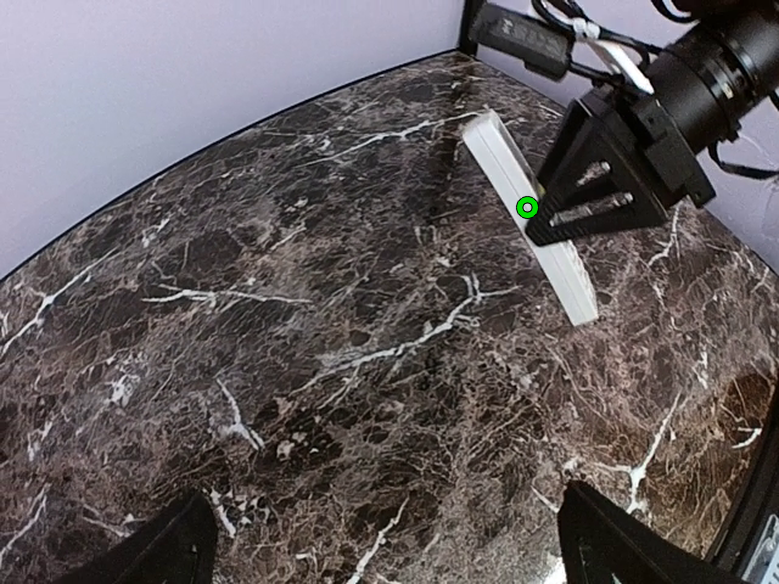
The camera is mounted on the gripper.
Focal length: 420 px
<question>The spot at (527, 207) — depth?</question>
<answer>Measured from the camera, the spot at (527, 207) is 22.0 cm away.</answer>
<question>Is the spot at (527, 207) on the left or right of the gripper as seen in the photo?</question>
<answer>To reach the spot at (527, 207), the hand has to go right.</answer>
